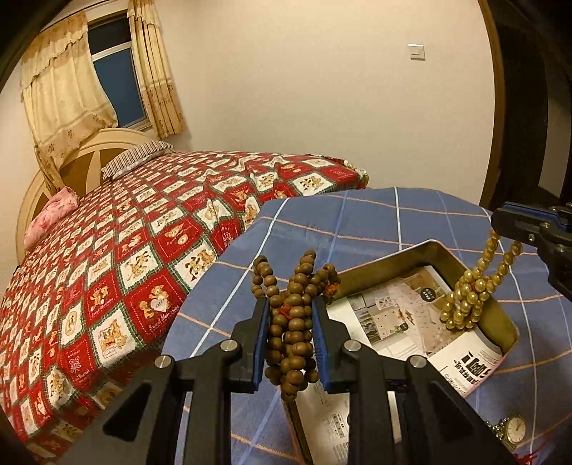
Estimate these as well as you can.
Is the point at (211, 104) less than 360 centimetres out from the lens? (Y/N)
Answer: Y
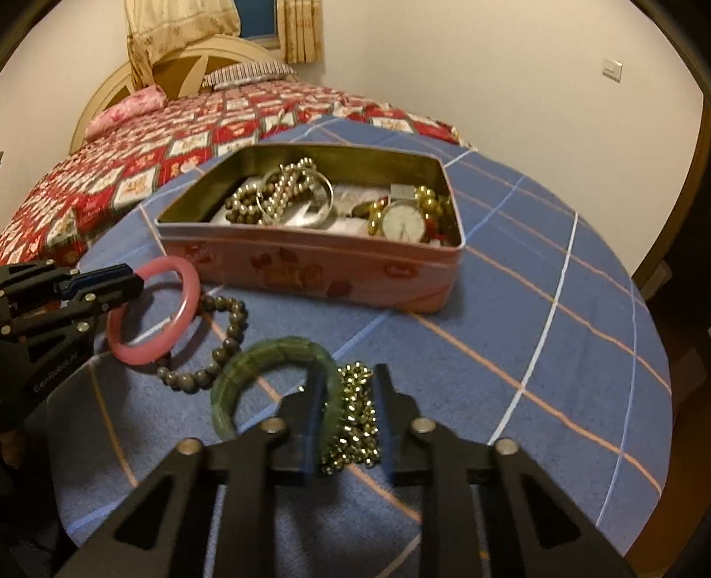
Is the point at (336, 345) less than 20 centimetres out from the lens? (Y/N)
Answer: Y
